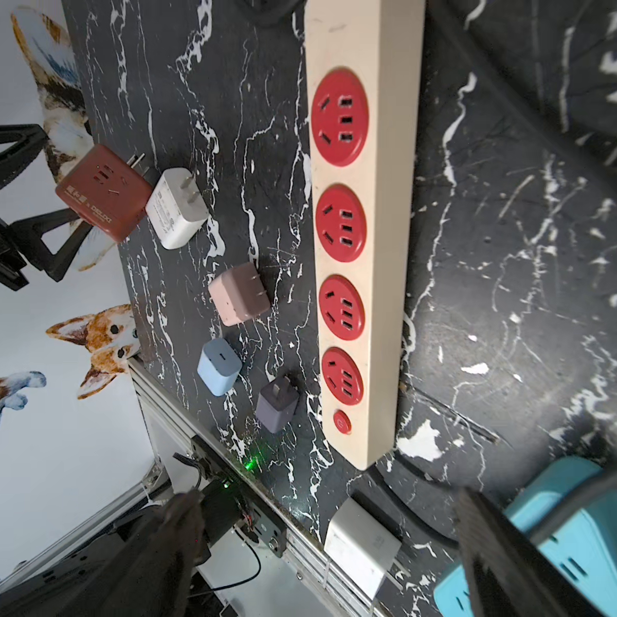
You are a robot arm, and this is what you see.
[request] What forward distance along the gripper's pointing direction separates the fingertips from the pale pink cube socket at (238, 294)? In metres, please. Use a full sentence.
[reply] To be level with the pale pink cube socket at (238, 294), the gripper must still advance 0.191 metres.
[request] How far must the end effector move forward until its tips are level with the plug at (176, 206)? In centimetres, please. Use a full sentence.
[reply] Along the gripper's pointing direction, the plug at (176, 206) lies ahead of the fingertips by 23.4 centimetres.
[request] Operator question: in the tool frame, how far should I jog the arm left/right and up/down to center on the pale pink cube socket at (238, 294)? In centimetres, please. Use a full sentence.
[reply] It's 7.6 centimetres to the left and 2.4 centimetres down in the gripper's frame.
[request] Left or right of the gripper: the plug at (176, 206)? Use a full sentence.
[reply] To bring the tool in line with the plug at (176, 206), nudge it left.
